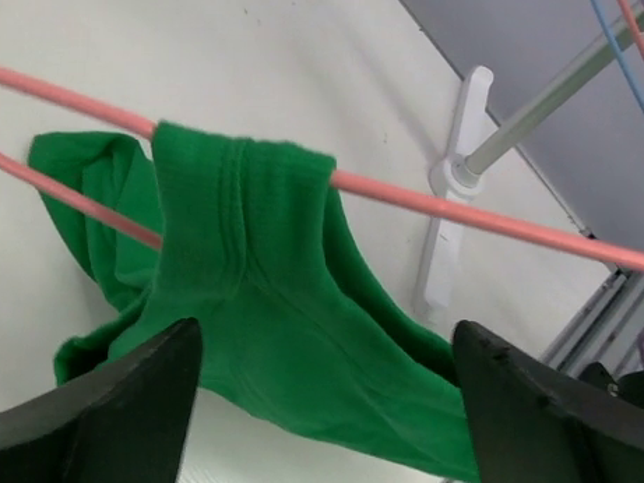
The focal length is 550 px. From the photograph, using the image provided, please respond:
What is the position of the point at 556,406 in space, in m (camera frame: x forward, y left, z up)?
(0.086, -0.038, -0.027)

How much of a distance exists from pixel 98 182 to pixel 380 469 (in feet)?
1.091

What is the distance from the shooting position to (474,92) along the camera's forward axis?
27.11 inches

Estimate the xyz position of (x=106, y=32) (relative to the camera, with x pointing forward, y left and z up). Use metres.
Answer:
(0.528, 0.203, 0.197)

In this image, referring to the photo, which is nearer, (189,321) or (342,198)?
(189,321)

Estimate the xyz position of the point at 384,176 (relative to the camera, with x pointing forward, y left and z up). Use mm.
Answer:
(596, -69, 70)

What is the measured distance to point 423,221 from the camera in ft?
1.942

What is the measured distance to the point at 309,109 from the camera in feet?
1.939

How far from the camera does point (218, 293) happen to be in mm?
167

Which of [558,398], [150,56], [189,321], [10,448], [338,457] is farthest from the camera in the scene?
[150,56]

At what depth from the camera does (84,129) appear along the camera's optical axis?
479 mm

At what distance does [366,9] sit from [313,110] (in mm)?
200

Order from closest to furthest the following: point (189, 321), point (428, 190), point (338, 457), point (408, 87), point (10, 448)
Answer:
point (10, 448)
point (189, 321)
point (338, 457)
point (428, 190)
point (408, 87)

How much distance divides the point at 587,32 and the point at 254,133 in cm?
42.4

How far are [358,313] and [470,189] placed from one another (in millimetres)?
471

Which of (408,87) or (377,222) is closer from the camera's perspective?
(377,222)

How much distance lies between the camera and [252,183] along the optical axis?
0.135m

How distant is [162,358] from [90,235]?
31.7cm

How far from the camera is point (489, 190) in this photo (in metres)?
0.658

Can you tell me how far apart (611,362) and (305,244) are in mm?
605

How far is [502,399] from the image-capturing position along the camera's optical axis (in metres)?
0.109

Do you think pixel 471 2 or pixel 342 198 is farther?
pixel 471 2

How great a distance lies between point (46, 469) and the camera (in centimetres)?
7.1
